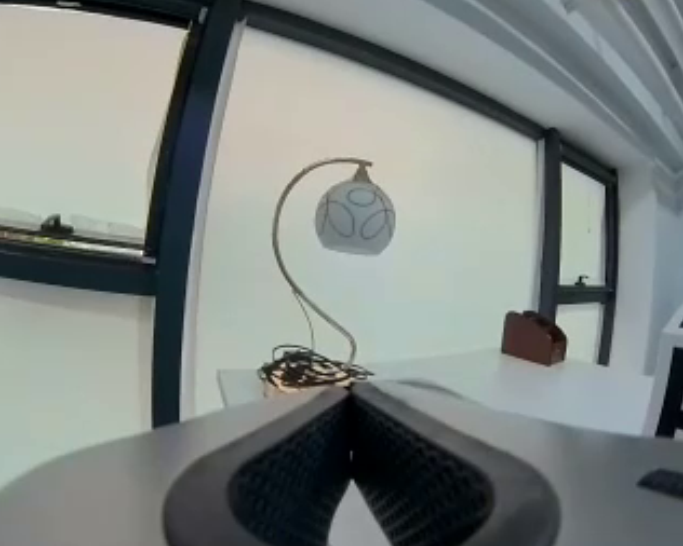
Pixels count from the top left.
Give the depth of the point at <91, 141> relative to the camera.
(A) 313 centimetres (B) 155 centimetres (C) 77 centimetres (D) 38 centimetres
Answer: (C)
Say whether the point at <578, 339> sits closer to the lens than the point at <208, 273> does.
(A) Yes (B) No
Answer: (B)
Note to self: check how much farther the point at <500, 154> is from the camera than the point at <137, 7>.
(A) 121 centimetres (B) 25 centimetres (C) 42 centimetres (D) 71 centimetres
Answer: (D)
200 centimetres — is the point at <318, 303> closer than that to the camera?
(A) No (B) Yes
Answer: (B)
So is the point at <152, 316> further from the camera than 70 centimetres, would you say?
(A) Yes (B) No
Answer: (A)
How far from the point at <91, 141> is the point at <208, 273>?
(A) 53 centimetres (B) 32 centimetres
Answer: (A)
